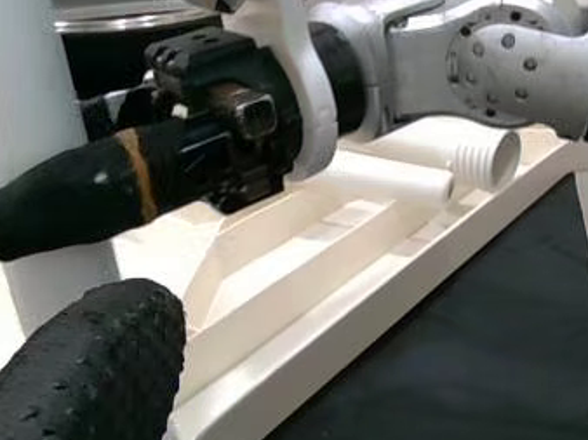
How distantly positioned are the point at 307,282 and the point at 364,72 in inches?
5.72

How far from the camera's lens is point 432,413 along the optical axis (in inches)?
13.94

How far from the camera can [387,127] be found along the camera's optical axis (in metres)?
0.30

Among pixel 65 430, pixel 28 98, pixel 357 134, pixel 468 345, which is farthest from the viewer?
pixel 468 345

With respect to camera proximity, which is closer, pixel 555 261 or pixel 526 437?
pixel 526 437

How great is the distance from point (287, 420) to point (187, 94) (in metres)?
0.18

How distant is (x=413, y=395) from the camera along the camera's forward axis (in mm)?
365

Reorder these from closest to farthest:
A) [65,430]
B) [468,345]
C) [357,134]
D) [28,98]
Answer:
[65,430] → [28,98] → [357,134] → [468,345]

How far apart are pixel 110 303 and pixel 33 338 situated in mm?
10

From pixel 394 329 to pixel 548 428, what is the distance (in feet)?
0.35

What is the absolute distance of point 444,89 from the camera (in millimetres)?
287

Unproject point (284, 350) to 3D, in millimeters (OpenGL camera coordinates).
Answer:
(-5, -69, -368)

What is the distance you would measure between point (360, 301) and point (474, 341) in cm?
8.5

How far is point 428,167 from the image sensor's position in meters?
0.49

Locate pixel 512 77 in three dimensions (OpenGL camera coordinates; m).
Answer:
(0.083, 0.054, -0.265)

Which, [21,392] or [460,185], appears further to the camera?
[460,185]

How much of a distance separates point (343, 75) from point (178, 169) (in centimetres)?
8.2

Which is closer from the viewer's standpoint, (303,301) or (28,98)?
(28,98)

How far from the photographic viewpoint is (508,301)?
436mm

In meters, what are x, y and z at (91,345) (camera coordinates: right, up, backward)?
(-0.021, -0.013, -0.076)

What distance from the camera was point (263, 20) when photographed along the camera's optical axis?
0.834ft

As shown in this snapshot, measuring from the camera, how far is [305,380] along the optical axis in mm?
345

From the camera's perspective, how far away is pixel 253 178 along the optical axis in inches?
10.24
